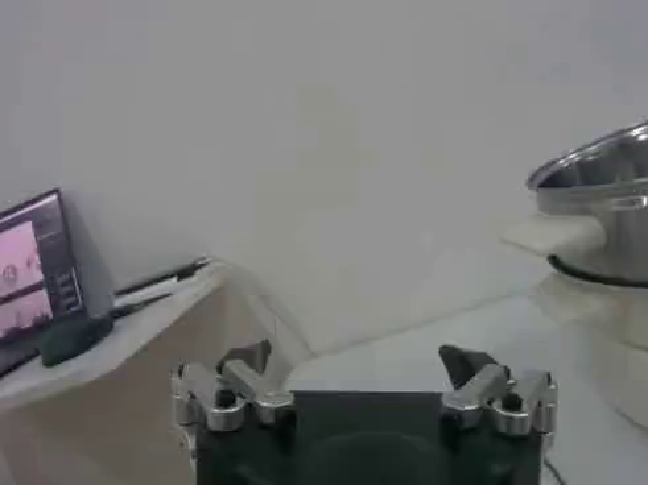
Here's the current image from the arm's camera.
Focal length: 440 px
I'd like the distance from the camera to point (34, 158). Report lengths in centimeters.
83.0 centimeters
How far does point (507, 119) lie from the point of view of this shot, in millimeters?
643 millimeters
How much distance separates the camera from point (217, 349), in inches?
31.7 inches
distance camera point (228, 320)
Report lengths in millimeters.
790 millimeters
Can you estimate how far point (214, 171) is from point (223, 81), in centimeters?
15.0 centimeters
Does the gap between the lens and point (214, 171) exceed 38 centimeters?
Yes
